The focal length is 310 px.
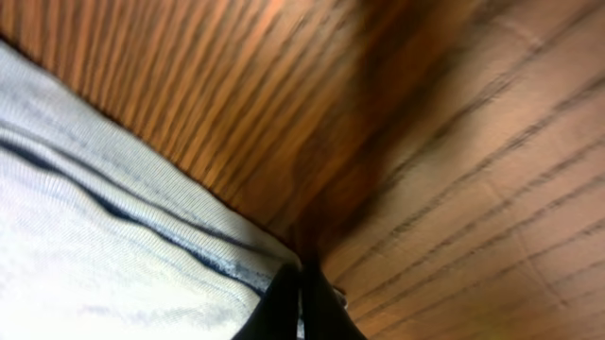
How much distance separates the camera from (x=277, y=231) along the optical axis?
3.42 inches

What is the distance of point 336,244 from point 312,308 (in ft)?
0.07

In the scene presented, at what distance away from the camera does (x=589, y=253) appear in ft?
0.24

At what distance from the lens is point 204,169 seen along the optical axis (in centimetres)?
7.8

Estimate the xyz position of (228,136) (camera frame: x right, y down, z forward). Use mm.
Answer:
(-17, -8, 71)

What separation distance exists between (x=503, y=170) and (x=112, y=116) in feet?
0.29

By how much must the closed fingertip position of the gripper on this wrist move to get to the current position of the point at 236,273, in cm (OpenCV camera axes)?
(-2.0, -0.2, 0.1)

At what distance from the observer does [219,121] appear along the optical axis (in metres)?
0.07

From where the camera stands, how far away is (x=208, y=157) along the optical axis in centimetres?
7.5

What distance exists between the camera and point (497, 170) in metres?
0.07

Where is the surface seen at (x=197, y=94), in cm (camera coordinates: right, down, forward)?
(-2.2, -1.6, 6.6)

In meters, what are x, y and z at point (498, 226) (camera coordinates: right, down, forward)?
(0.048, 0.014, 0.073)

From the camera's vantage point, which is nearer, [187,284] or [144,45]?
[144,45]

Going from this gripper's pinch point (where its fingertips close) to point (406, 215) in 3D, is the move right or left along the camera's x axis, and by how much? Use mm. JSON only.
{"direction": "right", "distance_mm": 27}

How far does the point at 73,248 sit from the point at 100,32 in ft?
0.26

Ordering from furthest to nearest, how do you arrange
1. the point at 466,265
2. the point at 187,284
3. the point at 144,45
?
the point at 187,284
the point at 466,265
the point at 144,45

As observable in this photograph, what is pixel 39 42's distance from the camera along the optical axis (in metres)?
0.07

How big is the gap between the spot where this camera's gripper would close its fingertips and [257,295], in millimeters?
17

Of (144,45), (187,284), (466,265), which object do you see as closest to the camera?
(144,45)

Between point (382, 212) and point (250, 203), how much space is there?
3.4 cm

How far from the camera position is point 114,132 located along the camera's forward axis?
72 mm

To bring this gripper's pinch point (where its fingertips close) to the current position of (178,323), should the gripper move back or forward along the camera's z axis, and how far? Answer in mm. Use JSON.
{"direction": "forward", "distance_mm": 29}

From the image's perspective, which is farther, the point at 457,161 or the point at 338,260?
the point at 338,260

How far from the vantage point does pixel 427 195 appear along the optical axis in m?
0.07

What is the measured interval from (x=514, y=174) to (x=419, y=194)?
20mm

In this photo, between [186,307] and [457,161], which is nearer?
[457,161]

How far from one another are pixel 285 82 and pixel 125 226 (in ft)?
0.21
